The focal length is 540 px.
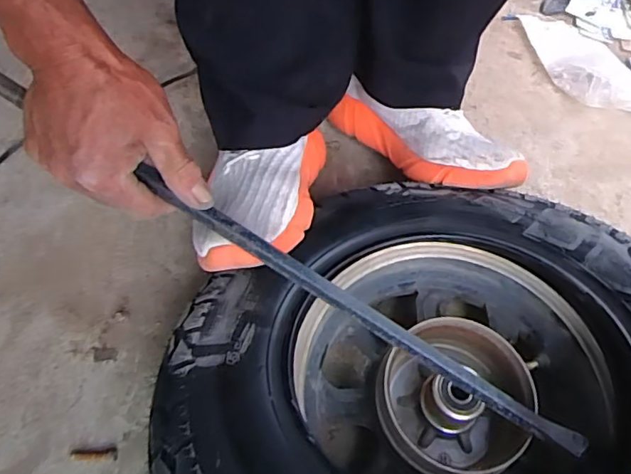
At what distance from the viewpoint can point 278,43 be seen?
0.458m

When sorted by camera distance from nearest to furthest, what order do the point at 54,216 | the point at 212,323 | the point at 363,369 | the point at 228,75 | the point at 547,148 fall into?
the point at 212,323 → the point at 228,75 → the point at 363,369 → the point at 54,216 → the point at 547,148

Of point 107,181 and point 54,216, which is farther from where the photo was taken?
point 54,216

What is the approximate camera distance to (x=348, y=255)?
465mm

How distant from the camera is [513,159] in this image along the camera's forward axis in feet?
1.655

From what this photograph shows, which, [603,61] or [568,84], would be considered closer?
[568,84]

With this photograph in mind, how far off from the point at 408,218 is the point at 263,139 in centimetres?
14.8

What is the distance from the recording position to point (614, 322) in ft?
1.344

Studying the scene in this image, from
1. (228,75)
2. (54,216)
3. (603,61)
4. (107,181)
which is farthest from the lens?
(603,61)

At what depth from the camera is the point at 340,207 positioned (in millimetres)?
513

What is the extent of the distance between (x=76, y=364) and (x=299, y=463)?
0.870 ft

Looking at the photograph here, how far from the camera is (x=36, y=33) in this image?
0.325m

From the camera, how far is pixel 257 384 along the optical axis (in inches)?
14.80

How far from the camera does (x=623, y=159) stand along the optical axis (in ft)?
2.315

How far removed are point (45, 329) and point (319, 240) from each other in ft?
0.885

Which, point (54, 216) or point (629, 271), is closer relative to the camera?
point (629, 271)

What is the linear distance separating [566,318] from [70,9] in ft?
1.426

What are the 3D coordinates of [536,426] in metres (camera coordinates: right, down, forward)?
(0.164, 0.141, 0.394)

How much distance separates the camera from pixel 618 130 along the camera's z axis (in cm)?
73.4

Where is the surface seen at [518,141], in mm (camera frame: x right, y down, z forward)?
(266, -125, 692)

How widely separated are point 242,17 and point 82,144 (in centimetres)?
16.5

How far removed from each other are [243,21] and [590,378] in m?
0.411

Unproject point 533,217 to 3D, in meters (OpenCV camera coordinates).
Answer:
(0.199, -0.018, 0.483)
